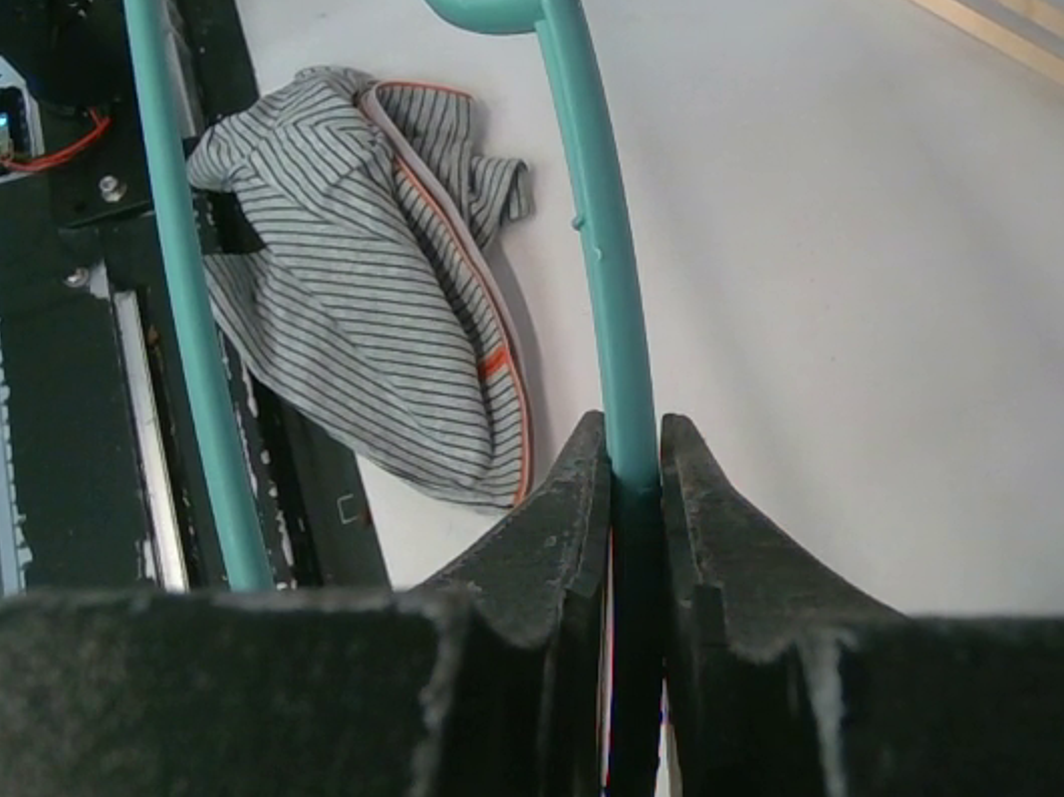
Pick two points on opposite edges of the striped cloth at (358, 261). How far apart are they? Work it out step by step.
Physical span: about 20.9 cm
Endpoints: (356, 70), (362, 454)
Span in pixels = sqrt((362 - 356)^2 + (454 - 70)^2) = 384 px
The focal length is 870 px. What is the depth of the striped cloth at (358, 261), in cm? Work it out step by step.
Distance from the camera = focal length * physical span / span in pixels = 870 * 20.9 / 384 = 47.4 cm
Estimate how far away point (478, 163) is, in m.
0.484
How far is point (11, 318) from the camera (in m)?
0.453
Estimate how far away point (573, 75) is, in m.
0.122
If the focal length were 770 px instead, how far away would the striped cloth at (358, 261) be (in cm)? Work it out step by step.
Distance from the camera = focal length * physical span / span in pixels = 770 * 20.9 / 384 = 41.9 cm
